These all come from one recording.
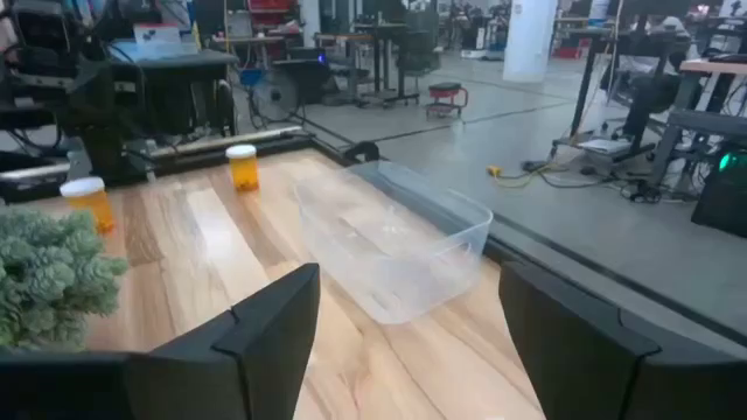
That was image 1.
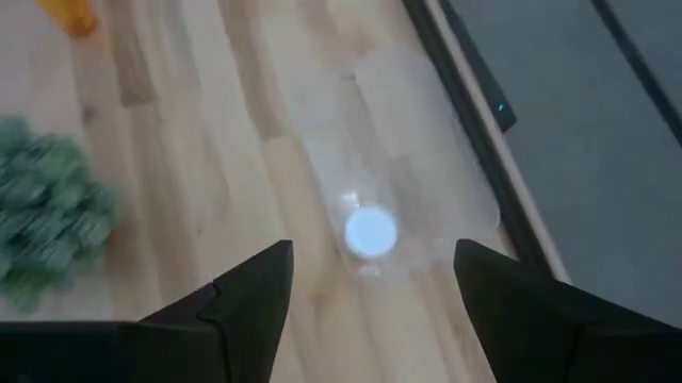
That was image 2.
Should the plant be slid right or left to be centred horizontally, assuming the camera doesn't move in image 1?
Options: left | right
right
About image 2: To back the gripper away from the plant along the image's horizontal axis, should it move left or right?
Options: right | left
right
